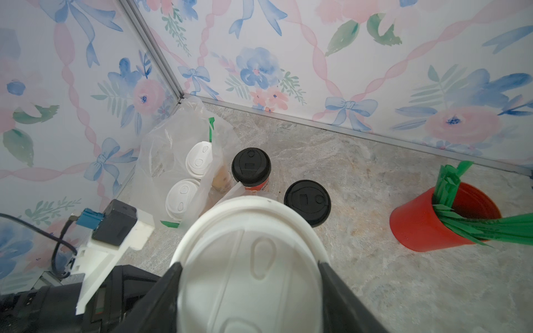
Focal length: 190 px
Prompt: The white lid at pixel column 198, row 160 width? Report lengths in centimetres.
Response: 5.7 cm

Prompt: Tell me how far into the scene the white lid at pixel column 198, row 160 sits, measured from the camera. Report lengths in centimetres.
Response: 43.8 cm

